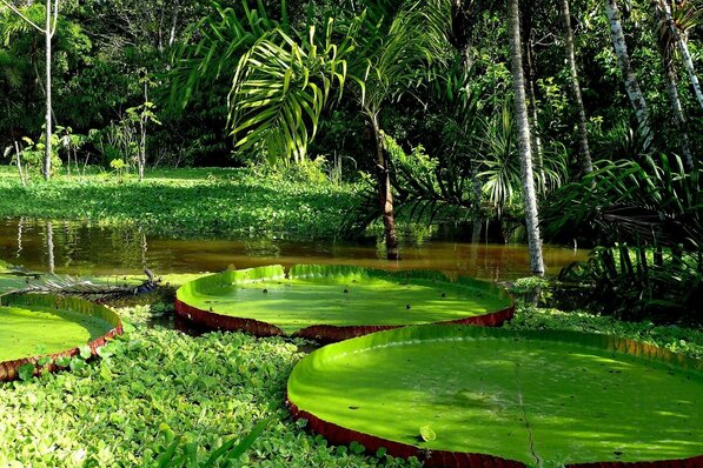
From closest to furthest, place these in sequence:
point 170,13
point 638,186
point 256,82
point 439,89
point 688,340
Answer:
1. point 688,340
2. point 638,186
3. point 256,82
4. point 439,89
5. point 170,13

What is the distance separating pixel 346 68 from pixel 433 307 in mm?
2671

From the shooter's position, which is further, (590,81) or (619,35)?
(590,81)

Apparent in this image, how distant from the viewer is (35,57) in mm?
21850

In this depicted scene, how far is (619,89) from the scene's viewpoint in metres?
13.2

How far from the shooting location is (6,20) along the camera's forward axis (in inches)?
809

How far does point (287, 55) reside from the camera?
7067 millimetres

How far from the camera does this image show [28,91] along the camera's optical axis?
930 inches

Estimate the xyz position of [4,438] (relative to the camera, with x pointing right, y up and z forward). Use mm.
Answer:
(-1224, -720, 2936)

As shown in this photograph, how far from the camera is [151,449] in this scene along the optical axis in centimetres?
293

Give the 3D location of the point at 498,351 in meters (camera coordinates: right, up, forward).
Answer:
(0.74, -0.59, 4.18)

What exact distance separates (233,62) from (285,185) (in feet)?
22.8

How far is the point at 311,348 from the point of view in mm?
4570

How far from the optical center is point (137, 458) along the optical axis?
289cm

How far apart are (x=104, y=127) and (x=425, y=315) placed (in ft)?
68.8

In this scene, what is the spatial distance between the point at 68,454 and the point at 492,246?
7.09 metres

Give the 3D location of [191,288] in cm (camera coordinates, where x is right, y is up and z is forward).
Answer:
(-107, -37, 556)

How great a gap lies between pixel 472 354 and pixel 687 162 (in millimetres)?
3365

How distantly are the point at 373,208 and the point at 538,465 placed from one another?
6170mm

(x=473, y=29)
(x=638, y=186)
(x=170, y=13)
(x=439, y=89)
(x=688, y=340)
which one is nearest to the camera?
(x=688, y=340)

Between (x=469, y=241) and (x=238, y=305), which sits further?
(x=469, y=241)

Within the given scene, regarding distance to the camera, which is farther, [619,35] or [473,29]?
[473,29]

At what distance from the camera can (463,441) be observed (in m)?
2.93
